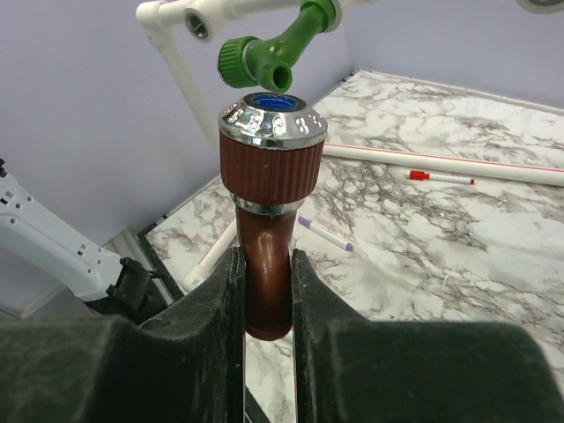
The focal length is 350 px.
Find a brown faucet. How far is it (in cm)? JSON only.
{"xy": [273, 136], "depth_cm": 10.5}
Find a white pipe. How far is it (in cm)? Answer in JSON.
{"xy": [490, 169], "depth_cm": 57.9}
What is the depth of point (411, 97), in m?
0.786
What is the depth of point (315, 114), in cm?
11.6
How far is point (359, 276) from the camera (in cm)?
53.2
